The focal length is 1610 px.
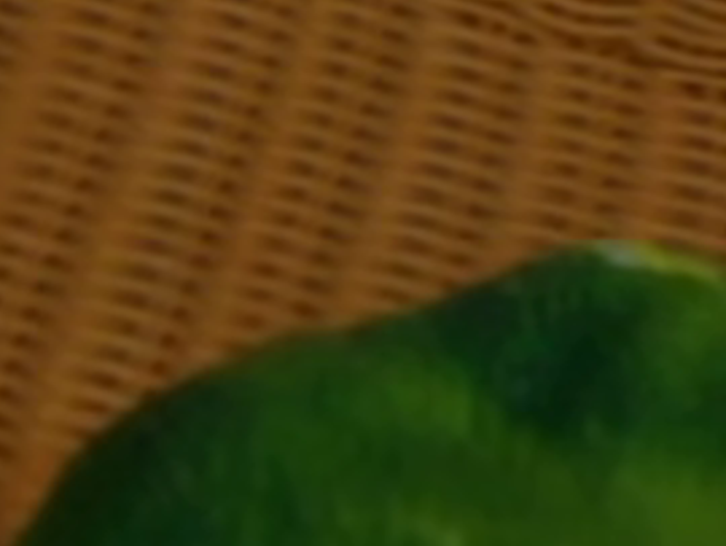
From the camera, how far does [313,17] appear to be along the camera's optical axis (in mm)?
345

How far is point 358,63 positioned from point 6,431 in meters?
0.105

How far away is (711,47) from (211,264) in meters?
0.117

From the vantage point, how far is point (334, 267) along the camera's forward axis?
33.5 centimetres

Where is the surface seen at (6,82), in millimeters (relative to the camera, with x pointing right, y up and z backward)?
(-72, 38, -333)

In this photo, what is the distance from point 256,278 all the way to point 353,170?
0.031 metres

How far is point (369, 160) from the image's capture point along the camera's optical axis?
13.41 inches

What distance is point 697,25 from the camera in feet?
1.140

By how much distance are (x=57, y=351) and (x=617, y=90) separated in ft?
0.429

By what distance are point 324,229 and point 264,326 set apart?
24 mm

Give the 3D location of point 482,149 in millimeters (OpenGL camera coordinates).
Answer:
(25, 26, -344)

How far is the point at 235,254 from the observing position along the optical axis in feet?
1.092

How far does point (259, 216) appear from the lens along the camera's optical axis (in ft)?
1.100

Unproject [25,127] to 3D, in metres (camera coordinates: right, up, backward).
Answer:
(-0.068, 0.029, -0.332)

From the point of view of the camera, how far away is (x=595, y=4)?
13.62 inches

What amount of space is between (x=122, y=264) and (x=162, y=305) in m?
0.012

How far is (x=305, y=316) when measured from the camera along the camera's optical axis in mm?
333

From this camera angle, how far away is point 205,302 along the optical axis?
33.0cm
